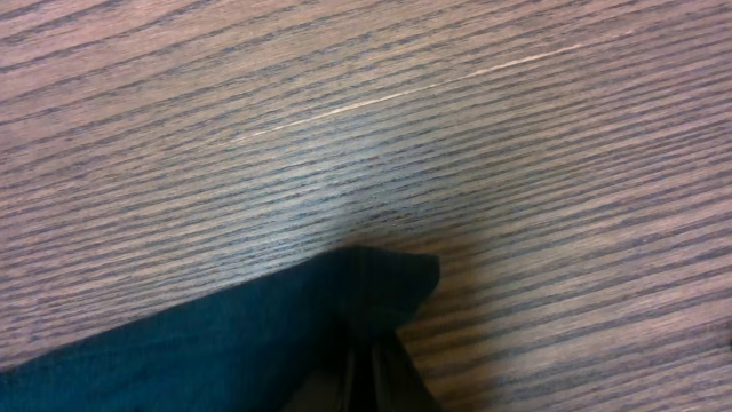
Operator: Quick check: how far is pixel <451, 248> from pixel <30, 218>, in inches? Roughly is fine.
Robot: 5 inches
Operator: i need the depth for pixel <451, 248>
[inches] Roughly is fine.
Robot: 4 inches
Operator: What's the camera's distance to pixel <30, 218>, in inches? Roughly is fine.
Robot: 4 inches
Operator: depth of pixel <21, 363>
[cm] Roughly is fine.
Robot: 10 centimetres
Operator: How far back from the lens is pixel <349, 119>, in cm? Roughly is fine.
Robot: 11 centimetres
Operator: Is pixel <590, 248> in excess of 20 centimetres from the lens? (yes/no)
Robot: No
